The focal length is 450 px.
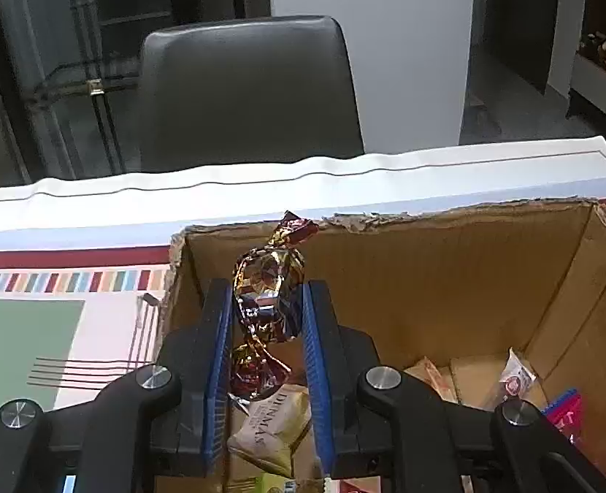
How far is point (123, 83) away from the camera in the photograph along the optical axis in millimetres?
1267

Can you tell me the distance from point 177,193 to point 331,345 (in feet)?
1.431

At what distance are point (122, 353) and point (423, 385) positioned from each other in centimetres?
30.4

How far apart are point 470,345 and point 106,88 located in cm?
134.9

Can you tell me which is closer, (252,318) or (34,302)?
(252,318)

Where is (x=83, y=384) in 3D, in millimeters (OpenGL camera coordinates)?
(-165, -112, -306)

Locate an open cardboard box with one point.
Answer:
(425, 260)

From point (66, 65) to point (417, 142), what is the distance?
1.159 meters

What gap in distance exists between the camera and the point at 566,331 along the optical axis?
0.253 metres

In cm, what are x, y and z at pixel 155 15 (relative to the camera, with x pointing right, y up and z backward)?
(-42.8, 66.8, -113.7)

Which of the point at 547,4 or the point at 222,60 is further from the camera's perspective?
the point at 547,4

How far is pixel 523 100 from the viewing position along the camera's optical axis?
2.339 metres

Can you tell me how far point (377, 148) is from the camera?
137.6 centimetres

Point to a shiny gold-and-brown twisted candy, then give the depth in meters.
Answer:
(269, 282), 0.117 meters

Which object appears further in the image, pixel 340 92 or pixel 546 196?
pixel 340 92

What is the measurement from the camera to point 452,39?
3.782 ft

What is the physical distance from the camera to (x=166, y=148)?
0.740 m

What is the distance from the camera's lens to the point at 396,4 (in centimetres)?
107.4

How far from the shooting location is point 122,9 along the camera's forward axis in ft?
3.634
